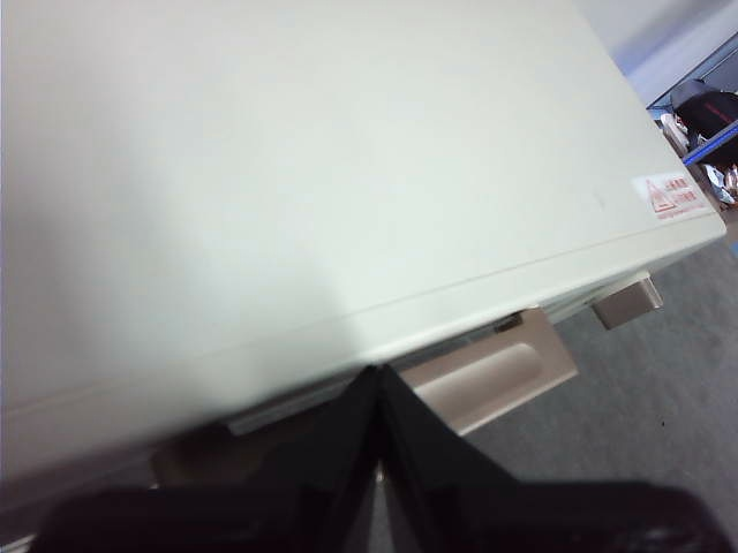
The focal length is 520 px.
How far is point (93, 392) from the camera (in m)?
0.100
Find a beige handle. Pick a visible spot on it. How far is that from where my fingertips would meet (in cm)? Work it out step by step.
Where the fingertips would meet: at (381, 403), depth ≈ 12.3 cm
Beige handle: at (496, 369), depth ≈ 17.1 cm
Ahead = object depth - fingertip depth = 17.1 - 12.3 = 4.8 cm
Right of the fingertips ≈ 3.8 cm
Down from the fingertips ≈ 0.0 cm
Straight-line distance = √(ahead² + right² + down²) = √(4.8² + 3.8² + 0.0²) = 6.1 cm
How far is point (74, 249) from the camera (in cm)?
10.8
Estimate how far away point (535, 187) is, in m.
0.191
